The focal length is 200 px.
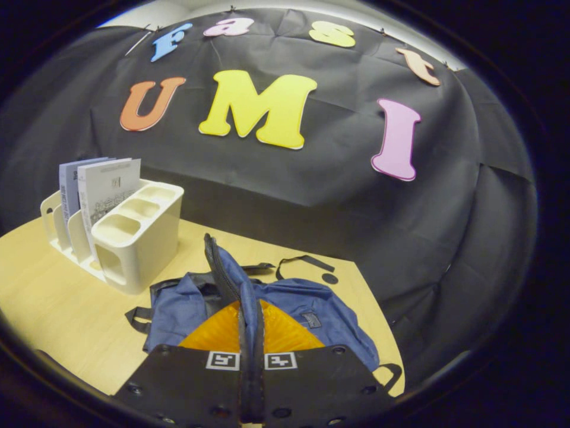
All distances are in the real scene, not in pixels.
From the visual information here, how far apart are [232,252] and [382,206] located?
498mm

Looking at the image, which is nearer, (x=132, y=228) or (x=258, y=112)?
(x=132, y=228)

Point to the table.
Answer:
[48,297]

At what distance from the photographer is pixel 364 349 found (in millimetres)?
245

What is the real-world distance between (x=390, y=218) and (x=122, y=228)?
74.0 cm

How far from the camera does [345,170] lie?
1.834 feet

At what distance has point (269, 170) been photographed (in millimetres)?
580

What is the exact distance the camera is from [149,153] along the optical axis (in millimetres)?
582

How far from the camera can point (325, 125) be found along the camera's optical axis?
535 mm

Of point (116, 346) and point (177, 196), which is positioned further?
point (177, 196)

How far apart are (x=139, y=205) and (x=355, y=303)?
607 millimetres

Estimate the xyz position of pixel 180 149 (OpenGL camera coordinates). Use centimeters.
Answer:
(-35.0, 26.8, -57.9)

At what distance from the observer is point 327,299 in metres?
0.378

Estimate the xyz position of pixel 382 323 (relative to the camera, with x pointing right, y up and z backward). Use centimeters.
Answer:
(27.5, -30.5, -38.9)

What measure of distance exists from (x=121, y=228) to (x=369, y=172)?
65.8 centimetres

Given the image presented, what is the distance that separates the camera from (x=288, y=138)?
0.553 meters

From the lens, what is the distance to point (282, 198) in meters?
0.597

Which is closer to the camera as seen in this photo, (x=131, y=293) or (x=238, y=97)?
(x=131, y=293)
